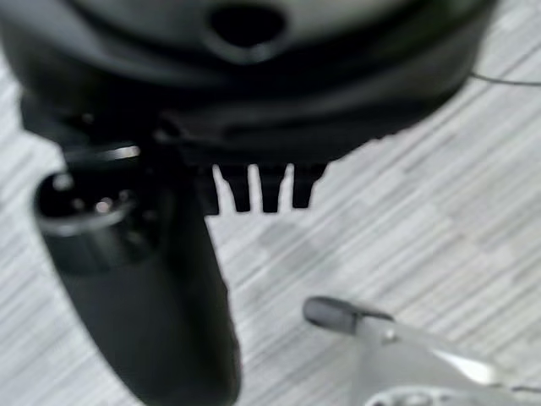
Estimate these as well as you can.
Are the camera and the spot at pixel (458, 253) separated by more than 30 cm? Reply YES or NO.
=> YES
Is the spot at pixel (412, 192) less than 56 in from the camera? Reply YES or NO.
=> YES
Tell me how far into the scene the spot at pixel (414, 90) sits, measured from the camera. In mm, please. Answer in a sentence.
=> The spot at pixel (414, 90) has a depth from the camera of 51 mm.
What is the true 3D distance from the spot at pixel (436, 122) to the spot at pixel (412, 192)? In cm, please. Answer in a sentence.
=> The Euclidean distance from the spot at pixel (436, 122) to the spot at pixel (412, 192) measures 17.2 cm.
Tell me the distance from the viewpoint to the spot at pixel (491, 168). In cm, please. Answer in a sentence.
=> The z-distance from the camera to the spot at pixel (491, 168) is 57.0 cm.
